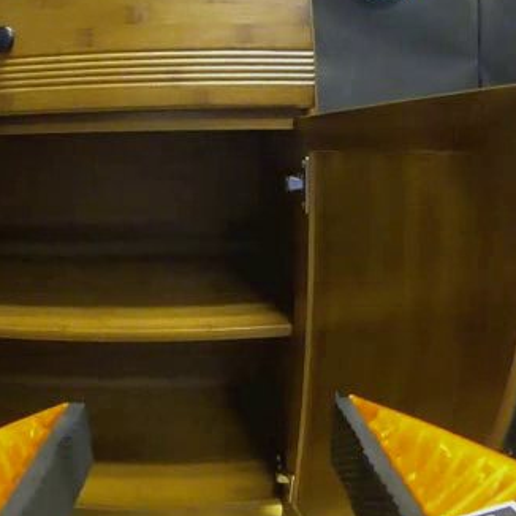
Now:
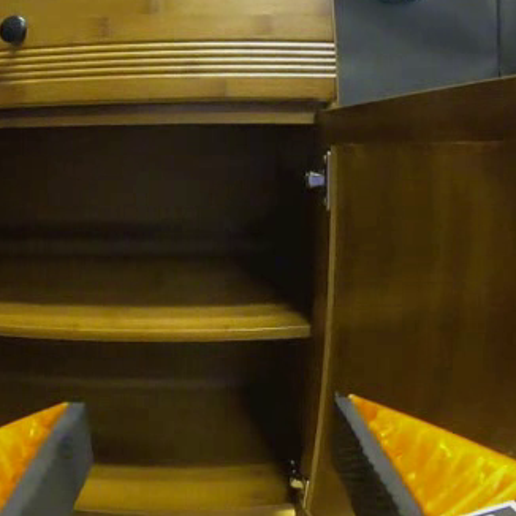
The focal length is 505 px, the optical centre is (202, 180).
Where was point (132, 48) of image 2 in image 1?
[117, 57]
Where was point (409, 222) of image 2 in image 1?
[382, 226]
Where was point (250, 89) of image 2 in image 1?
[231, 97]
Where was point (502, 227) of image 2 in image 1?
[468, 232]
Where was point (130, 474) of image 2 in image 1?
[120, 471]
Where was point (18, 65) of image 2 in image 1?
[6, 74]
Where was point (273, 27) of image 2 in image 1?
[253, 36]
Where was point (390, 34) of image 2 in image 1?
[371, 37]
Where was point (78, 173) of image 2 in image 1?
[64, 176]
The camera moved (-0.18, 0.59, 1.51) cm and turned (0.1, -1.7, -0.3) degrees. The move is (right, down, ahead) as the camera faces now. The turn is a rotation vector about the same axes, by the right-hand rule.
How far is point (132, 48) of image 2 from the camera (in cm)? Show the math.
In image 1: (117, 57)
Lens distortion: too large to triangulate
Depth by eye ≈ 41.8 cm
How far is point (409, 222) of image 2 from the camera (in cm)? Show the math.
In image 1: (382, 226)
Lens distortion: too large to triangulate
Depth by eye ≈ 29.1 cm
